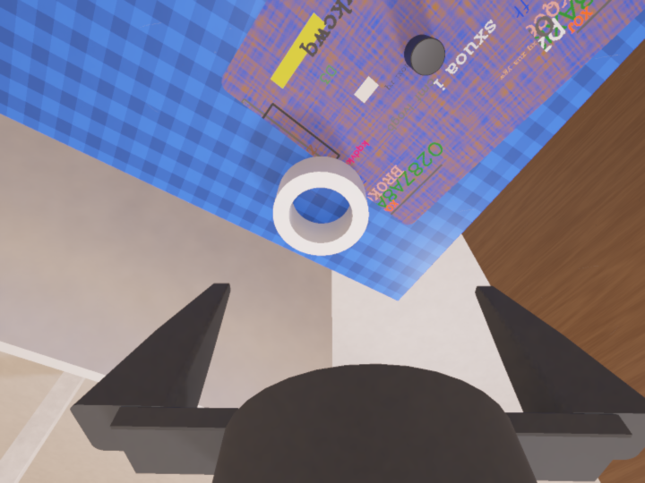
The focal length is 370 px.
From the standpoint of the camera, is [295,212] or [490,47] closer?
[490,47]

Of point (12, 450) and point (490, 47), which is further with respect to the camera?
point (12, 450)

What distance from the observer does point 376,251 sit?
522 millimetres

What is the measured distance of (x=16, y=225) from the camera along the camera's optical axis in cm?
57.9

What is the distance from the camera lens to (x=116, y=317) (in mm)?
552

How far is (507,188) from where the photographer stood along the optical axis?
965 millimetres

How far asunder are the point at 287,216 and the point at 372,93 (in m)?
0.167

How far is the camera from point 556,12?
360 millimetres

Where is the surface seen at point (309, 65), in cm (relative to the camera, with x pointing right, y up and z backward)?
(-1.4, 18.7, -39.0)

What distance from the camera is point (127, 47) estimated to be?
1.262 ft

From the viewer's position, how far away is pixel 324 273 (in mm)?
927

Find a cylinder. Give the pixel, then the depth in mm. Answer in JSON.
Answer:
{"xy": [425, 55], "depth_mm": 348}

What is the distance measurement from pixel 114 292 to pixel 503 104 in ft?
1.982

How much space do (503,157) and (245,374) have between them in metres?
0.489

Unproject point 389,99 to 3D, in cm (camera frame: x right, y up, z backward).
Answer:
(7.4, 15.7, -40.8)

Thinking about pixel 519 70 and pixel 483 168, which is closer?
pixel 519 70

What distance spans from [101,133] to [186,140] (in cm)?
10.0

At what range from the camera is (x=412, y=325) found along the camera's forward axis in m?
1.837
